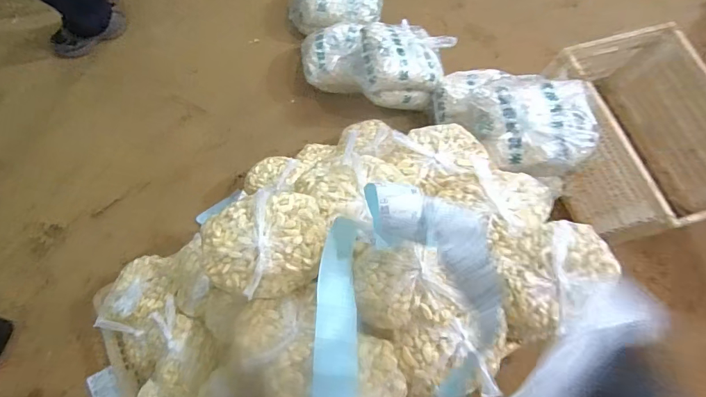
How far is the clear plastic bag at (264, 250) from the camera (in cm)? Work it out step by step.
Edges: (200, 237), (326, 237)
Actual size: about 23.2 cm
Size in pixels = 326 - 200 = 126 px
Focal length: about 400 px
Distance = focal length * actual size / size in pixels = 400 * 23.2 / 126 = 73.7 cm
